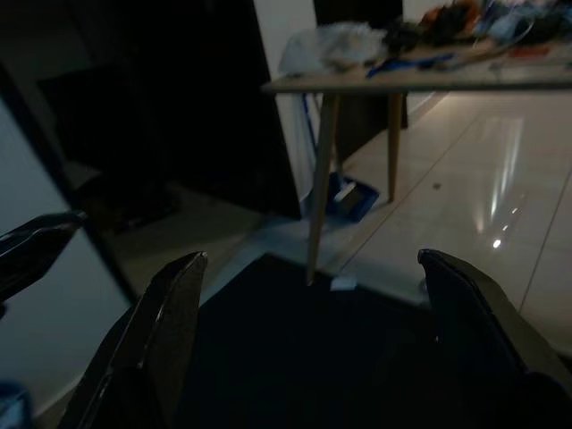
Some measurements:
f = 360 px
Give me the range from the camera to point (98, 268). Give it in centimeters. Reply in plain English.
Point (98, 268) sits 94.7 cm from the camera.
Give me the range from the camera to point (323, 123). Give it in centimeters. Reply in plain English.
Point (323, 123) sits 95.1 cm from the camera.
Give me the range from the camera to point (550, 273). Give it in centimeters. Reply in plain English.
Point (550, 273) sits 99.2 cm from the camera.
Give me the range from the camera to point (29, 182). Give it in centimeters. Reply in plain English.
Point (29, 182) sits 81.6 cm from the camera.
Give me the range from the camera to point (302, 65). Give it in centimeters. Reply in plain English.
Point (302, 65) sits 89.7 cm from the camera.
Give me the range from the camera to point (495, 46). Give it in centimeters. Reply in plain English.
Point (495, 46) sits 73.4 cm from the camera.
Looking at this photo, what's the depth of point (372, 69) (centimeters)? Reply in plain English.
Seen from the camera, point (372, 69) lies at a depth of 79.6 cm.
